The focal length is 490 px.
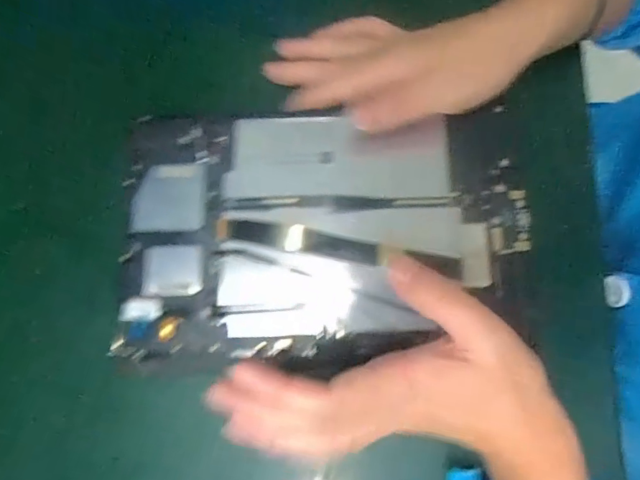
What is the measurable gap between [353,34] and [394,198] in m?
0.12

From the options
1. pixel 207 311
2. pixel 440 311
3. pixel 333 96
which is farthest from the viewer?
pixel 333 96

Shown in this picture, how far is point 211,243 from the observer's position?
0.967 feet

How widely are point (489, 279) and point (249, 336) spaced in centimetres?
14.4

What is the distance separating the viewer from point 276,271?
293 mm

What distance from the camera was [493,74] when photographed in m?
0.27

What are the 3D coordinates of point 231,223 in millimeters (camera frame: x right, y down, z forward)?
(-53, -10, 296)

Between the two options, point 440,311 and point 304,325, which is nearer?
point 440,311

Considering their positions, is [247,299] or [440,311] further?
[247,299]

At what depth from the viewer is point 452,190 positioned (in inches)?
11.61

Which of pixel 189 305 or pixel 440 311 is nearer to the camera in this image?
pixel 440 311

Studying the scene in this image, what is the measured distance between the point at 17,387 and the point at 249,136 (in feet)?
1.77

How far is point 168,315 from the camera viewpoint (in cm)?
28.6

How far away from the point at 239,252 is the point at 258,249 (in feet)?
0.04

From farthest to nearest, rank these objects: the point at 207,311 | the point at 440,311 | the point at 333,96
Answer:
the point at 333,96 → the point at 207,311 → the point at 440,311

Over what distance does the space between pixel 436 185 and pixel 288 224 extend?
3.68 inches

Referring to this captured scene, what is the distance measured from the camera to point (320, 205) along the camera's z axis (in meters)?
0.30

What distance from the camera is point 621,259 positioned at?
0.994 ft

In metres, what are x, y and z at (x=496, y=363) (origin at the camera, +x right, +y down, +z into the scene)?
(0.078, 0.054, 0.212)

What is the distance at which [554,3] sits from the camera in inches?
10.99

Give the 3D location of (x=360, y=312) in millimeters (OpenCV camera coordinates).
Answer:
(23, 42, 281)

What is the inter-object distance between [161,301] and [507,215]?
21.0 centimetres

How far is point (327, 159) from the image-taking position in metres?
0.30
